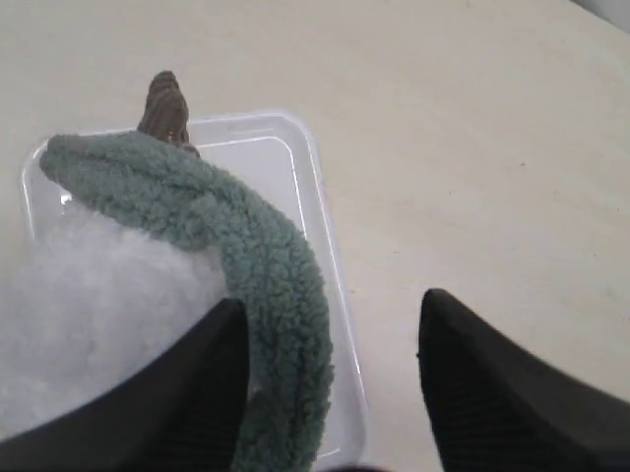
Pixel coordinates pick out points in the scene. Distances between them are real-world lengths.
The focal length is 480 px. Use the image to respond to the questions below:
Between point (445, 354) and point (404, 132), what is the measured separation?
0.30 m

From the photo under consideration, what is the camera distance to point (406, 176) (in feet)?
1.25

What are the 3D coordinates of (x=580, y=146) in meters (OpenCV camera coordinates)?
(0.228, -0.061, 0.420)

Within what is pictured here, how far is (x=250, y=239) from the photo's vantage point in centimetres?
14.7

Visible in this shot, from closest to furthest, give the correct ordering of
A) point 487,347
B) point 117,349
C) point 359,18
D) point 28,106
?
point 487,347
point 117,349
point 28,106
point 359,18

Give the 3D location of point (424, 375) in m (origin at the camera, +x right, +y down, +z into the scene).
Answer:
(0.026, 0.038, 0.116)

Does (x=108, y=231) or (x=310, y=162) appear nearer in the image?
(x=108, y=231)

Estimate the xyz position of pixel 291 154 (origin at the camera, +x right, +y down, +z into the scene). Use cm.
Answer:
(-1.7, -4.6, 36.1)

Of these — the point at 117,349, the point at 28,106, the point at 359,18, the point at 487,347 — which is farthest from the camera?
the point at 359,18

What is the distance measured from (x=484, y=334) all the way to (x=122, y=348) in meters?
0.11

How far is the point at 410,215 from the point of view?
14.79 inches

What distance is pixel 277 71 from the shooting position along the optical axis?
1.209 ft

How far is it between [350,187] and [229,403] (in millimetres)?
277

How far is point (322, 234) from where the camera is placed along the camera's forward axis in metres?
0.36

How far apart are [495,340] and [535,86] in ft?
1.27

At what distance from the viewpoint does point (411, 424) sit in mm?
352

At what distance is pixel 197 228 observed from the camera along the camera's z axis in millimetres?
160

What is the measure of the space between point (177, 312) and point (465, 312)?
0.301 feet

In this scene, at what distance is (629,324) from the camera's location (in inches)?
15.89

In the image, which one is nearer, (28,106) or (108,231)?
(108,231)

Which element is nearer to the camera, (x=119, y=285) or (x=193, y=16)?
(x=119, y=285)

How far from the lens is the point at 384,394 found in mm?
351

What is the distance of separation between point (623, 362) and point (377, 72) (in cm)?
30.8
